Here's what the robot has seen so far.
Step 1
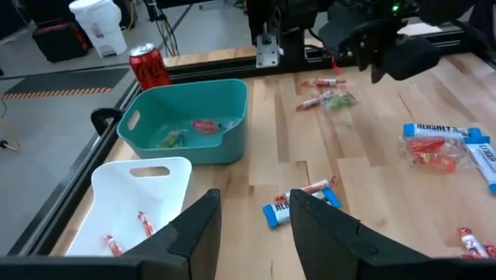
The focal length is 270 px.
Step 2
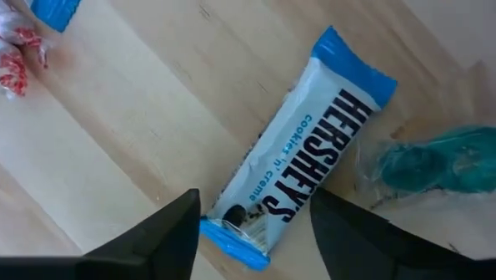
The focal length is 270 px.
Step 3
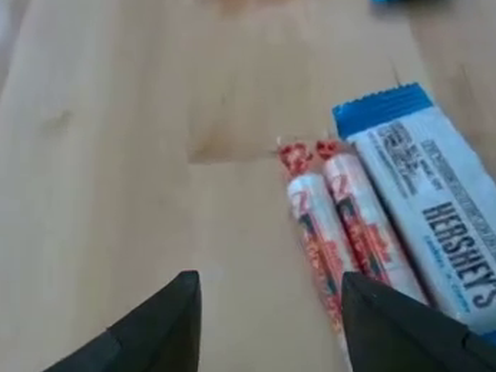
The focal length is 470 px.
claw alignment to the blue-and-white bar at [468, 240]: 55 mm right / 4 mm up.
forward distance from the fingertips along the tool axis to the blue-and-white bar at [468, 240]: 19 mm.
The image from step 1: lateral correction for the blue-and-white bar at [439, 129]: Right.
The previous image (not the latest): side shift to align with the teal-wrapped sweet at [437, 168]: 63 mm right.
